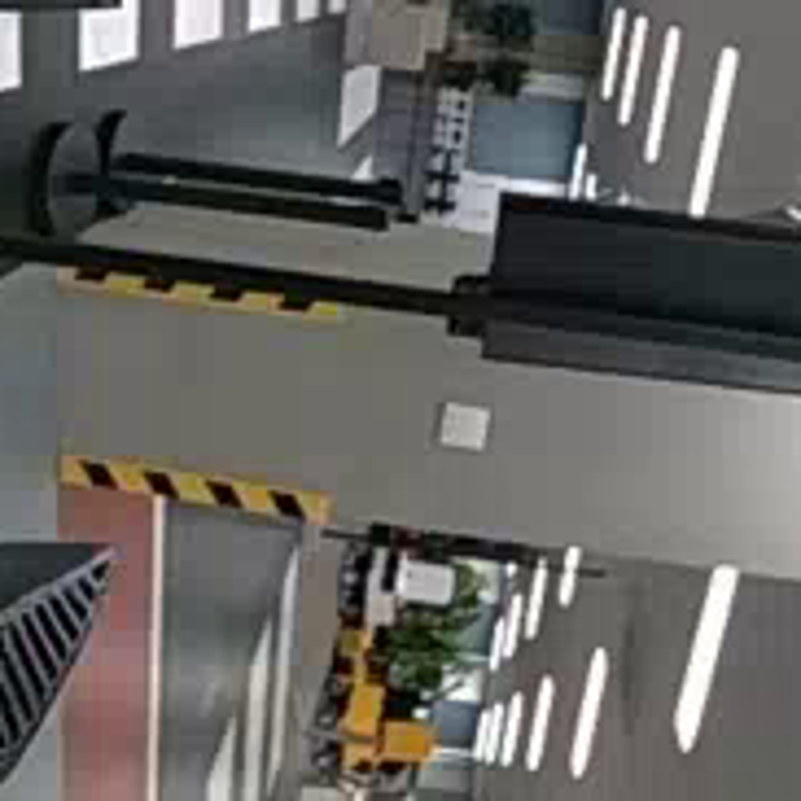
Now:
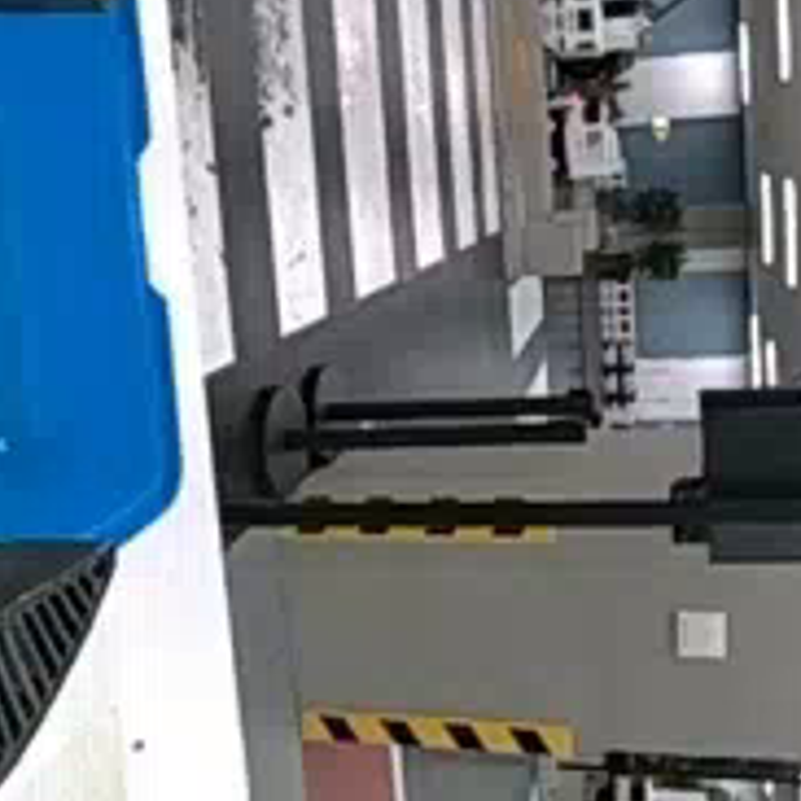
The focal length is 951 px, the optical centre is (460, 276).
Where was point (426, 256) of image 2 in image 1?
[259, 19]
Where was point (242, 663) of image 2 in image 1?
[0, 400]
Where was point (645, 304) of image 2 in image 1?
[481, 117]
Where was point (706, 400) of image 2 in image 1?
[505, 202]
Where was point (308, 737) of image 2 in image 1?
[65, 479]
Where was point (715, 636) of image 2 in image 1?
[477, 430]
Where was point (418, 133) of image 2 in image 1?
out of view
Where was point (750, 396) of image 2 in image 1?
[548, 204]
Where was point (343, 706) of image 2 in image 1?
[105, 455]
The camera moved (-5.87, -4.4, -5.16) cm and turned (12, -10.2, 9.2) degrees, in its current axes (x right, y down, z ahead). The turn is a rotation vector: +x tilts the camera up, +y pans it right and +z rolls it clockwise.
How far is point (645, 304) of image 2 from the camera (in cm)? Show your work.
Match in image 1: (481, 117)
Lens distortion: small
With the camera's turn undone = (481, 117) rotated by (-12, 10.2, -9.2) degrees = (641, 301)
Shift in x = 641 - 645 = -4 px, too small to triangulate
Depth ~ 1123.7 cm
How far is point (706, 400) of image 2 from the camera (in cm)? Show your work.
Match in image 1: (505, 202)
Lens distortion: small
With the camera's turn undone = (505, 202) rotated by (-12, 10.2, -9.2) degrees = (682, 382)
Shift in x = 682 - 706 = -24 px
Pixels from centre = 682 - 460 = 222 px
Depth = (focal length * move right - pixels from centre * move ahead) / shift = (951 * (-5.87) - 222 * (-5.16)) / (-24) = (-5582.37 - (-1145.52)) / (-24) = -4436.85 / (-24) = 184.9 cm
